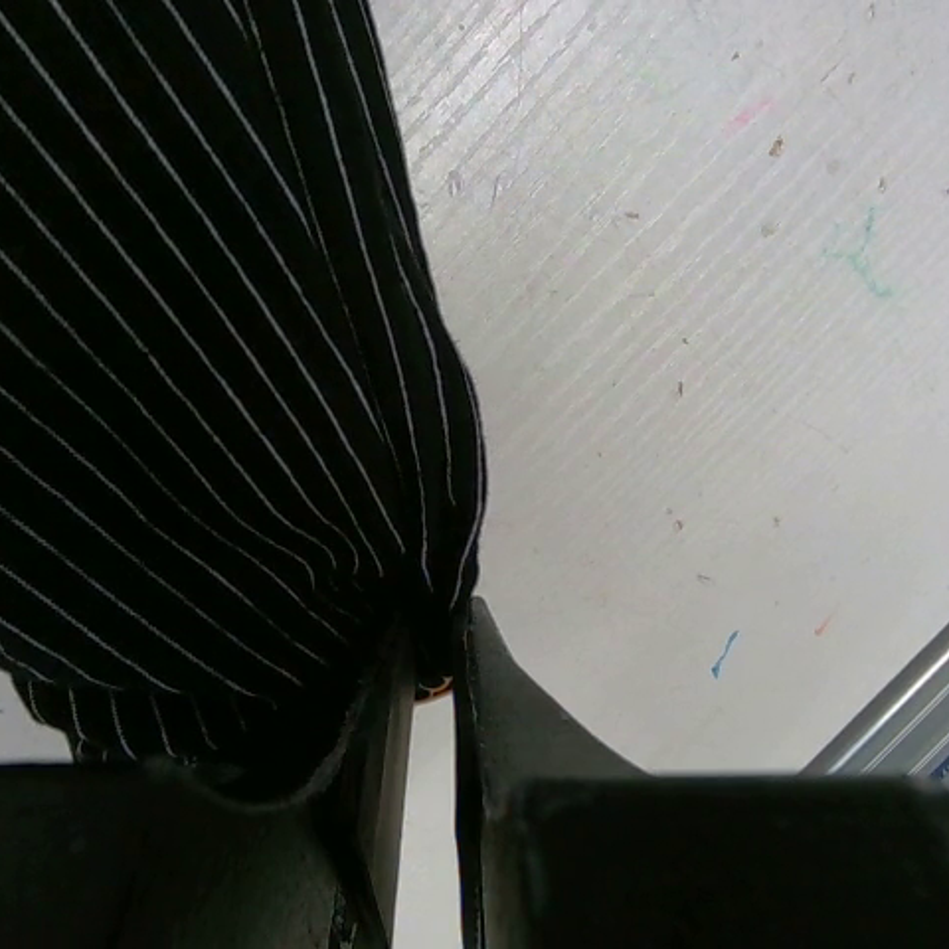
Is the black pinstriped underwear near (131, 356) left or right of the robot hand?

Left

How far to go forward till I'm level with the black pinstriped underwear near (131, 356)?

1.0 centimeters

